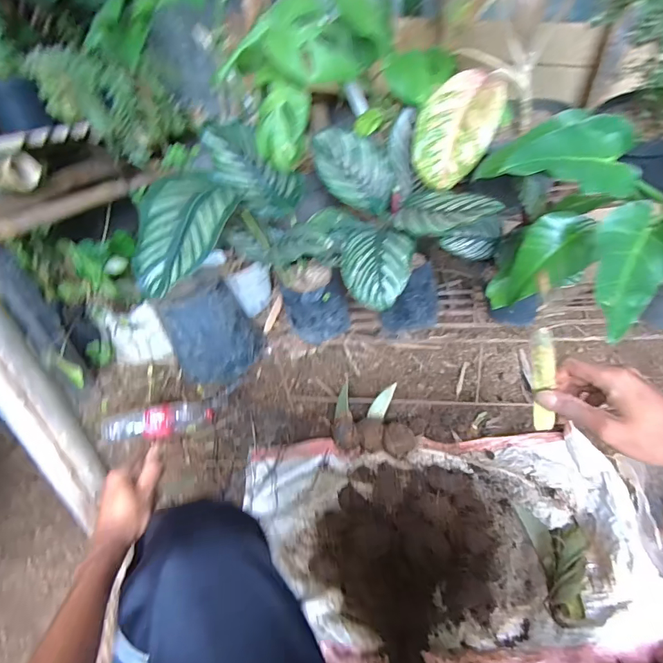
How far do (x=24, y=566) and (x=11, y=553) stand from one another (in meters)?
0.054

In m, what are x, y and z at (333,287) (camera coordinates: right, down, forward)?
(0.004, -0.098, 0.921)

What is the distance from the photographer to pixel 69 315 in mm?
1675

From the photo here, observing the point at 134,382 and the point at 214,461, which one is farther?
the point at 134,382

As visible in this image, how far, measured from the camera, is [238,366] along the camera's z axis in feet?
4.598

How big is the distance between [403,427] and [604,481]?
43.3cm

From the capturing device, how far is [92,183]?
55.54 inches

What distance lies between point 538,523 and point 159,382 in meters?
1.263

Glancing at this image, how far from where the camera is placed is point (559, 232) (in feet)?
2.292

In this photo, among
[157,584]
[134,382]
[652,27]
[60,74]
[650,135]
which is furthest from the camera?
[134,382]

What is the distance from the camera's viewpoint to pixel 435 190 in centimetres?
77.0

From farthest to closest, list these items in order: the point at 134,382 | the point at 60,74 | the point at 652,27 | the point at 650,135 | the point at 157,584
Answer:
the point at 134,382 > the point at 60,74 > the point at 650,135 > the point at 652,27 > the point at 157,584

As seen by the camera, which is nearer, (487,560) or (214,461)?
(487,560)

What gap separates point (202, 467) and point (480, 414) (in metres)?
0.761

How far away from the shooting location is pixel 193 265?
2.277 feet

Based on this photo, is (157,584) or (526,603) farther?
(526,603)

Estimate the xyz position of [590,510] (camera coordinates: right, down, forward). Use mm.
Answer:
(529, 366, 854)

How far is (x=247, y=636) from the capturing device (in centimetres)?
35.5

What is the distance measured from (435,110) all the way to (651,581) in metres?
0.902

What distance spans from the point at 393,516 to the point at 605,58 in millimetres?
1301

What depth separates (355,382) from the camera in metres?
1.323

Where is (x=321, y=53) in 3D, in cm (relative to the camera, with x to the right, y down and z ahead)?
(-1.5, -42.4, 62.1)

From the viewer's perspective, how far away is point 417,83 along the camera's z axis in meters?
0.735
